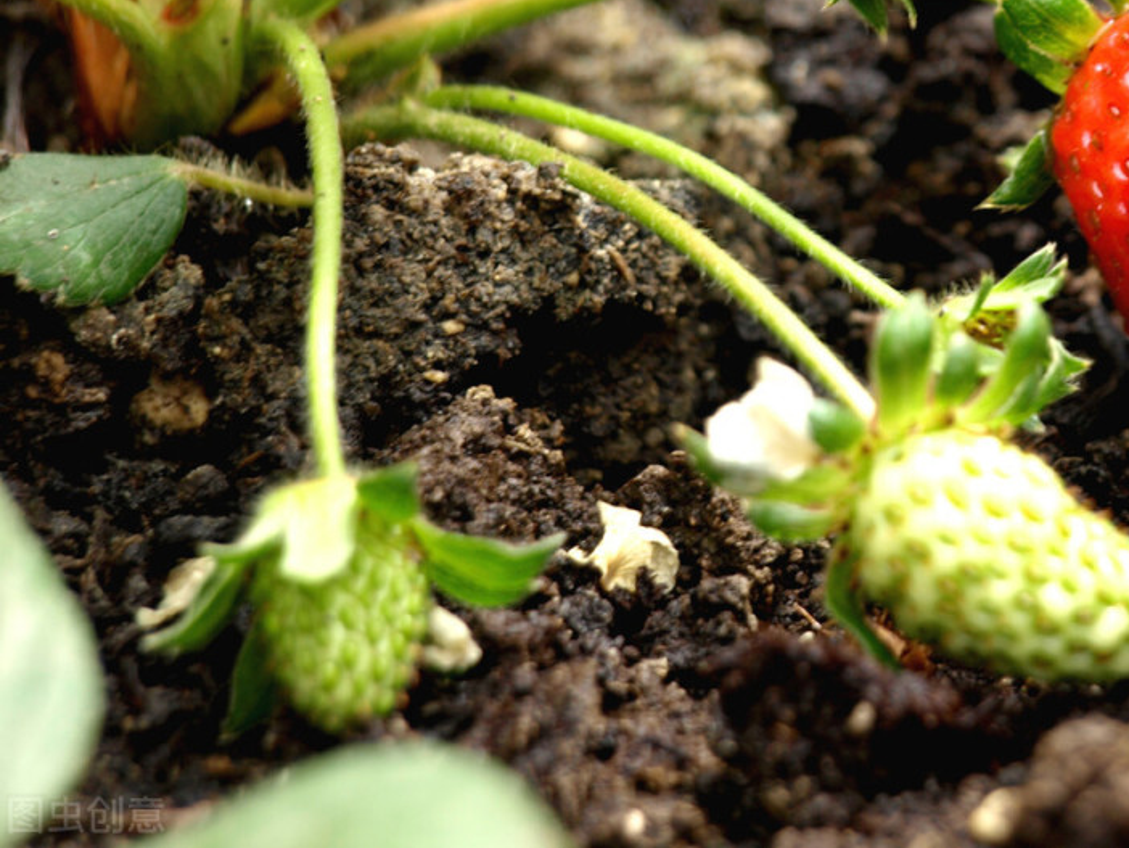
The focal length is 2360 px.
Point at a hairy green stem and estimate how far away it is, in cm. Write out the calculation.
Pixel: (631, 206)
Edge pixels: (365, 110), (872, 399)
Apparent span = √((872 − 365)² + (399 − 110)²) = 584 px
True span ≈ 4.3 cm
Depth = focal length × true span ÷ apparent span = 2360 × 4.3 ÷ 584 = 17.4 cm
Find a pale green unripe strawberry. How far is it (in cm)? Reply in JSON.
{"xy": [1004, 562], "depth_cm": 14.5}
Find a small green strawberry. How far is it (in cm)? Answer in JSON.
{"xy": [949, 494], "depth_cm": 14.6}
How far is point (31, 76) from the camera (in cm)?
20.4
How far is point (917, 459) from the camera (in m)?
0.147
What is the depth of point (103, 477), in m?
0.166
